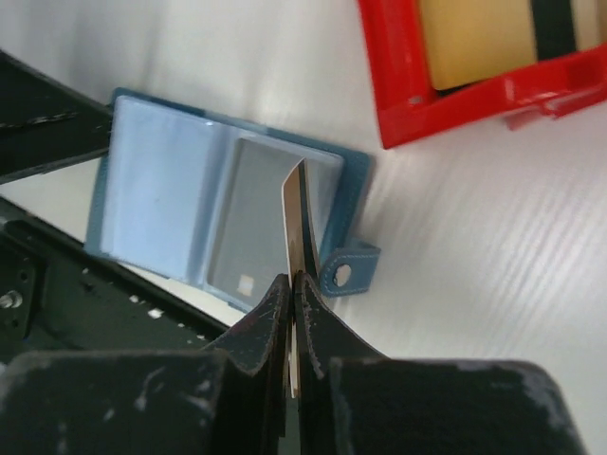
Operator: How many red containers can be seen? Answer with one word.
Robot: One
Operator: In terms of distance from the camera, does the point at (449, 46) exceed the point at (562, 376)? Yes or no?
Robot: no
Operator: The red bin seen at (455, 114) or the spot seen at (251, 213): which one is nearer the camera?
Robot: red bin
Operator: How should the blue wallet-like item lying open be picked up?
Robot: Gently, by one edge
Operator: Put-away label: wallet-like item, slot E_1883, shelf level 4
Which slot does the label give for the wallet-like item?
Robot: Slot E_1883
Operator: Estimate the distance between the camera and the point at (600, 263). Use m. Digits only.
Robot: 0.161
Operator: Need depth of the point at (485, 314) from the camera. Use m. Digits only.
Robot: 0.179
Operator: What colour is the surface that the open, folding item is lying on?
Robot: The surface is white.
